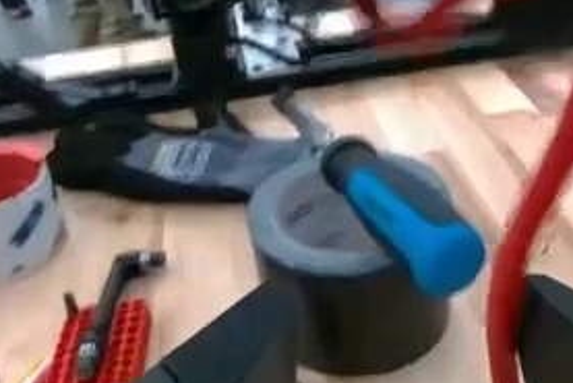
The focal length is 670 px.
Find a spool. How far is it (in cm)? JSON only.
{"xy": [373, 323], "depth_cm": 32.3}
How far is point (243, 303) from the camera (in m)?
0.091
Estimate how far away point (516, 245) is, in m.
0.096
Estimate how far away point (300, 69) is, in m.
0.621
